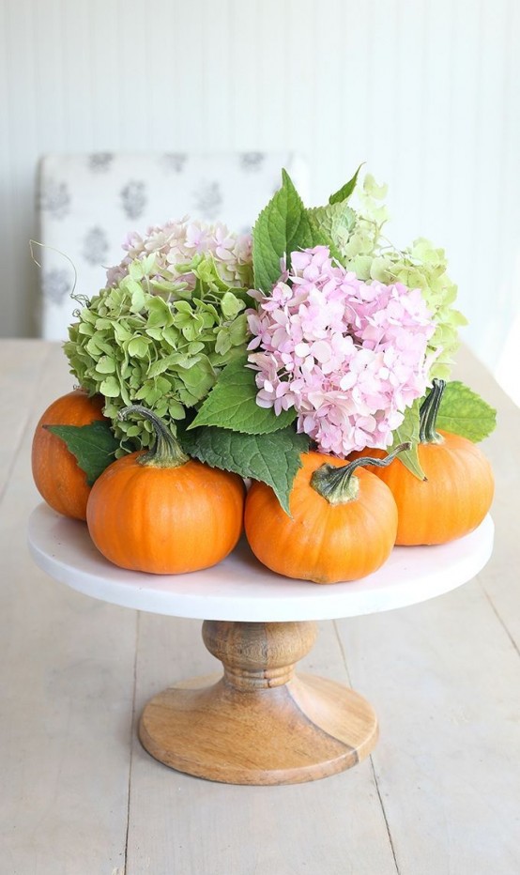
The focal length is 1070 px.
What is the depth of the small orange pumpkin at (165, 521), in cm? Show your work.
Edges: (86, 514), (243, 514)
Physical size ≈ 12.7 cm
Size in the image = 243 - 86 = 157 px
Distance = focal length × physical size / size in the image = 1070 × 12.7 / 157 = 86.6 cm
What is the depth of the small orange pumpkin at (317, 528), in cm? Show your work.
Edges: (243, 518), (397, 518)
Physical size ≈ 12.3 cm
Size in the image = 397 - 243 = 154 px
Distance = focal length × physical size / size in the image = 1070 × 12.3 / 154 = 85.5 cm
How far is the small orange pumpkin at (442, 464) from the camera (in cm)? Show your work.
Edges: (433, 382), (482, 522)
Physical size ≈ 12.9 cm
Size in the image = √((482 - 433)² + (522 - 382)²) = 148 px
Distance = focal length × physical size / size in the image = 1070 × 12.9 / 148 = 93.3 cm
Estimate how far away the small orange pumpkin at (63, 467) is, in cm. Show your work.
Edges: (77, 390), (56, 512)
Physical size ≈ 11.1 cm
Size in the image = √((77 - 56)² + (512 - 390)²) = 124 px
Distance = focal length × physical size / size in the image = 1070 × 11.1 / 124 = 95.8 cm
